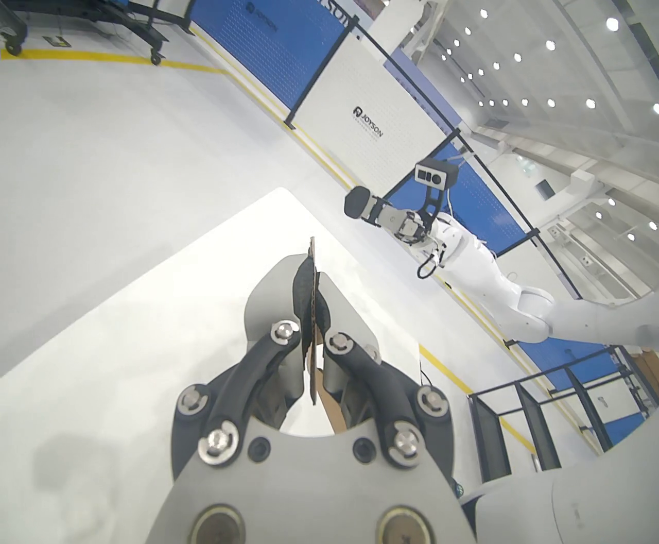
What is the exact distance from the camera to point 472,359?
245.8 centimetres

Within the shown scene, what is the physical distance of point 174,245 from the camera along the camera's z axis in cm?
107.5

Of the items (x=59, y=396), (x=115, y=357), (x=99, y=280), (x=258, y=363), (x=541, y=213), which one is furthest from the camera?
(x=541, y=213)

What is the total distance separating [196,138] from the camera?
158.8cm

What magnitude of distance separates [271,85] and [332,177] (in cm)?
122.1

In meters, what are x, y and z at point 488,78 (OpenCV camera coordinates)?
(3.849, -4.385, 5.063)

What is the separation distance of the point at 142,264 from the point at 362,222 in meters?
2.175

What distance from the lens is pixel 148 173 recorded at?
1.190 metres

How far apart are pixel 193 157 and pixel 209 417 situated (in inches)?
68.66

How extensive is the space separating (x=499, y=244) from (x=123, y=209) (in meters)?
3.583

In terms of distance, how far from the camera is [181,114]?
162.0 centimetres

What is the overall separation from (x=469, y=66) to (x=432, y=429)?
7.649 m

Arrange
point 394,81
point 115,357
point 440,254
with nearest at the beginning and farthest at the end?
point 115,357 → point 440,254 → point 394,81

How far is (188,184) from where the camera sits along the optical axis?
4.340ft

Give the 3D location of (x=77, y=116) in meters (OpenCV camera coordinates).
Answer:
(-1.141, -0.769, 1.078)

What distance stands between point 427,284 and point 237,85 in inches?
119.55

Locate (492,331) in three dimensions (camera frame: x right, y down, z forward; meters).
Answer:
(2.419, 0.749, 3.266)

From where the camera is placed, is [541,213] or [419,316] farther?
[541,213]

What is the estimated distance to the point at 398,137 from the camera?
256.5 centimetres

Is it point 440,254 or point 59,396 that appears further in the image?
point 440,254

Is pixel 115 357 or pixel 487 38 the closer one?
pixel 115 357

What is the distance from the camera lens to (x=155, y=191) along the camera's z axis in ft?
3.805

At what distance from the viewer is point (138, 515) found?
0.622 feet
